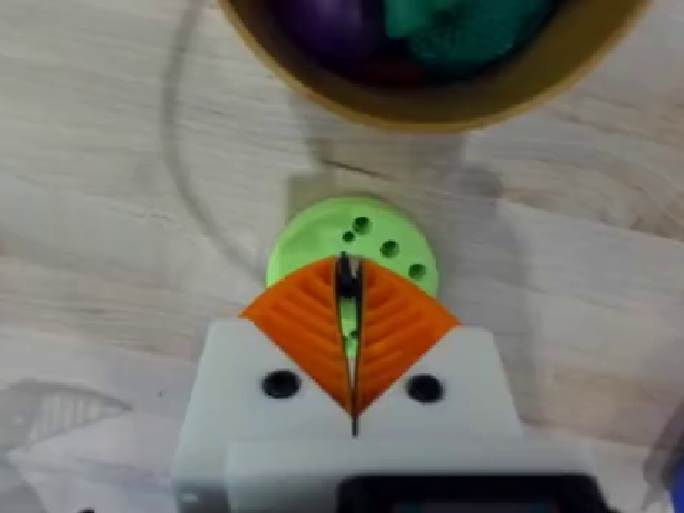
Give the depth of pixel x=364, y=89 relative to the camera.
0.203 m
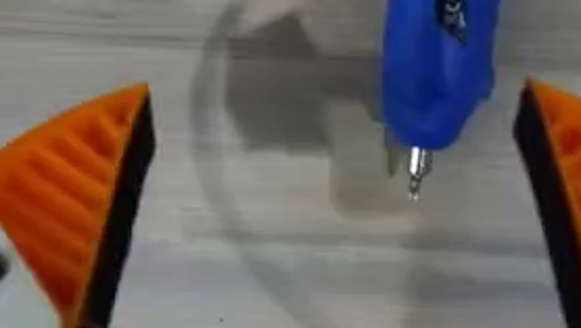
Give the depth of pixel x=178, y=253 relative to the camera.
0.378 m
